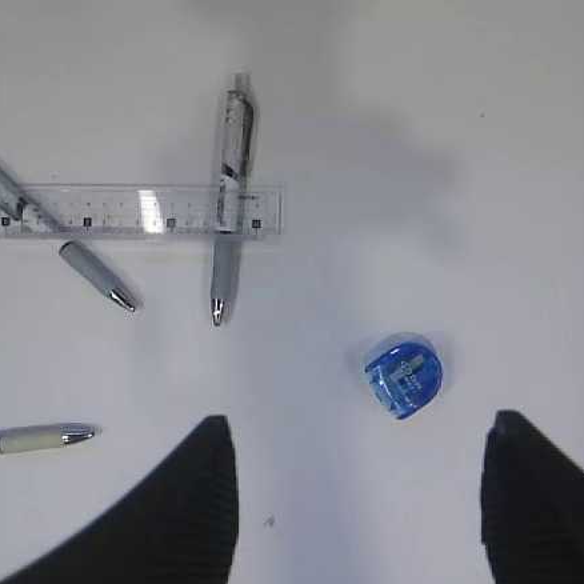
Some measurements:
Q1. Estimate the blue pencil sharpener's real width, not how big it looks in the image.
A1. Roughly 4.0cm.

Q2. What's the camera depth reading for the blue pencil sharpener?
A2. Roughly 36.2cm.

